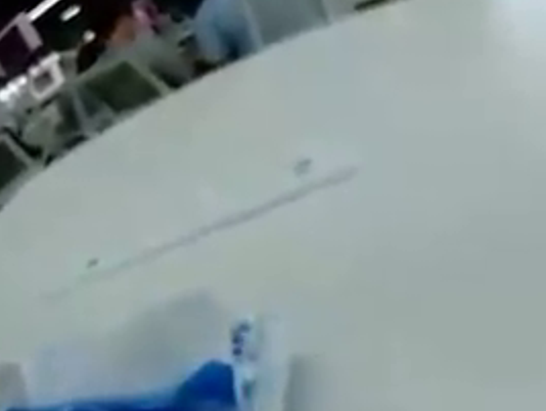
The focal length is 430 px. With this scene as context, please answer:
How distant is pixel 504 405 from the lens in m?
0.12

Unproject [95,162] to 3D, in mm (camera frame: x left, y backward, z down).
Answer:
(299, -695, -81)

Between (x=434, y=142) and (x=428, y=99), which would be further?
(x=428, y=99)

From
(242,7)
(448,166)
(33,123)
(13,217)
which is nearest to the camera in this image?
(448,166)

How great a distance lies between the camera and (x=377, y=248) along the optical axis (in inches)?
8.71

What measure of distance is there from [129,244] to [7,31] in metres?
3.34

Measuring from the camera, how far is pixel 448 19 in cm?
52.4

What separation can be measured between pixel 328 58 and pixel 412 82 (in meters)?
0.21

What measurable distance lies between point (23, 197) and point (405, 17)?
813 mm

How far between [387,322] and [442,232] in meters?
0.06

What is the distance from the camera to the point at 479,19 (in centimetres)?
48.1

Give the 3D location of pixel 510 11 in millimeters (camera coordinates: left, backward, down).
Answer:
(-311, -475, -271)

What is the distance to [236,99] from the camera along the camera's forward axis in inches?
23.00

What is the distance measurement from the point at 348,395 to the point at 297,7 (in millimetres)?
1899

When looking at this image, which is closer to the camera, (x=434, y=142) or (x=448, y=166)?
(x=448, y=166)

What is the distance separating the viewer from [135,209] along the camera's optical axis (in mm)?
416

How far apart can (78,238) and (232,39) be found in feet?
5.13

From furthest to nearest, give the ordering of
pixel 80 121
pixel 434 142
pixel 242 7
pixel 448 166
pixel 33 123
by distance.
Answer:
pixel 33 123 > pixel 80 121 > pixel 242 7 > pixel 434 142 > pixel 448 166

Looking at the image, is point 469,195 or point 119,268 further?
point 119,268

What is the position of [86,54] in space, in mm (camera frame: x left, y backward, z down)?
(1141, -2452, -997)

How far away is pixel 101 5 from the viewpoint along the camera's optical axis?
2.83 meters

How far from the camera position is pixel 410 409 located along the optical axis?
140 mm

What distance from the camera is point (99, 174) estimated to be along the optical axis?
615 mm
